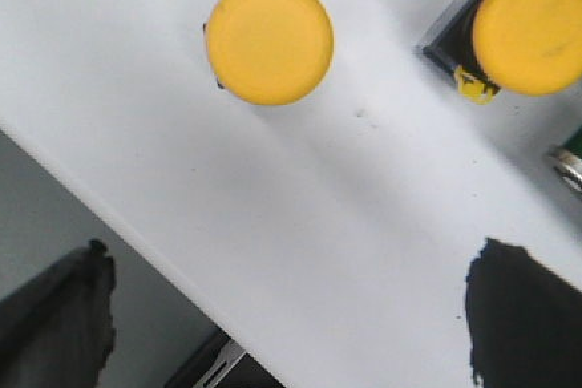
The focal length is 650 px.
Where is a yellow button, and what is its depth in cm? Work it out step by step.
Position in the image: (269, 29)
Endpoints: (206, 41), (332, 41)
Span in pixels = 332 - 206 = 126 px
Actual span: about 3.7 cm
Depth = focal length * actual span / span in pixels = 650 * 3.7 / 126 = 19.1 cm
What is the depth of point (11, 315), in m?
0.086
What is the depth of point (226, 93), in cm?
26.5
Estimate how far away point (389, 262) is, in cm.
27.8
